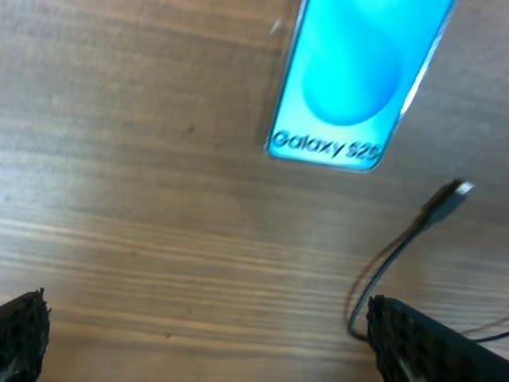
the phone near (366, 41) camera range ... 0.17m
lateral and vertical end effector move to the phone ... 0.07m to the right, then 0.06m up
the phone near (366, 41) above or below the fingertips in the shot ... above
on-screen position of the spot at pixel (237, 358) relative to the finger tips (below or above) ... below
